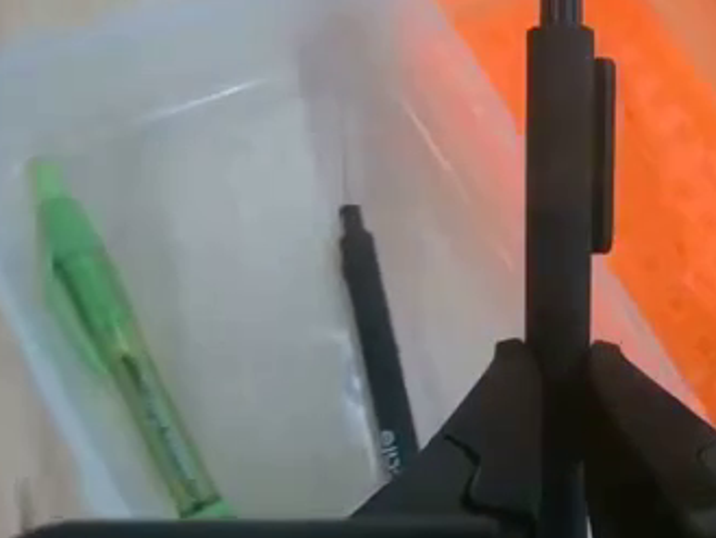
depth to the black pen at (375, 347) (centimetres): 19.8
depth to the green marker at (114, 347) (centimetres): 18.7
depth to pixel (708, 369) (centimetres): 22.7
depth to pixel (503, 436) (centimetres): 7.3
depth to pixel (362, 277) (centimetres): 20.4
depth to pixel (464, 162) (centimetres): 23.1
